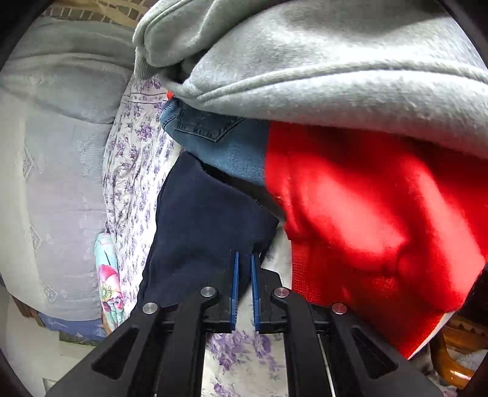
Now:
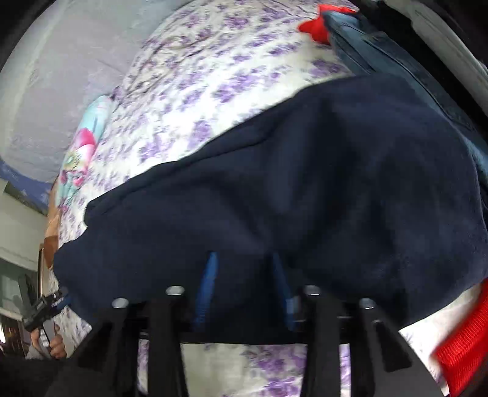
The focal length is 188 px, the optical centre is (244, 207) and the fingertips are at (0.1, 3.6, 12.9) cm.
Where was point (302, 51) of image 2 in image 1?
[175, 146]
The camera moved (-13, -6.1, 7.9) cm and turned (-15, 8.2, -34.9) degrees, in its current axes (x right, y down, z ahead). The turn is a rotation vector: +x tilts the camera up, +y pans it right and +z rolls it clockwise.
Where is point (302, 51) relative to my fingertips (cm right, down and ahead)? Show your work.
Same point in image 1: (175, 146)
Lens distortion: too large to triangulate
Depth by eye ≈ 17.9 cm
Right of the camera ≈ 7.8 cm
Down from the camera ≈ -21.2 cm
From the fingertips = (right, down, depth) − fingertips = (7.8, -21.2, 17.9) − (0.1, 3.6, 12.9) = (7.7, -24.8, 5.0) cm
Between the fingers? no
